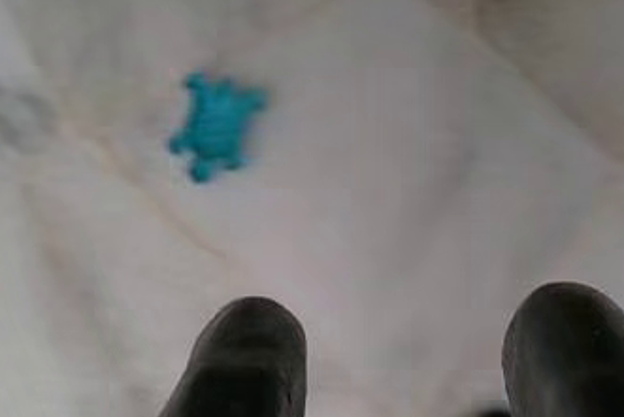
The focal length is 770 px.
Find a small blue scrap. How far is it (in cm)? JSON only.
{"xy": [213, 133], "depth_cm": 64.0}
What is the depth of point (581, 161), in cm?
62.4
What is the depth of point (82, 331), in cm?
64.7
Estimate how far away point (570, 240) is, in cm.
62.0
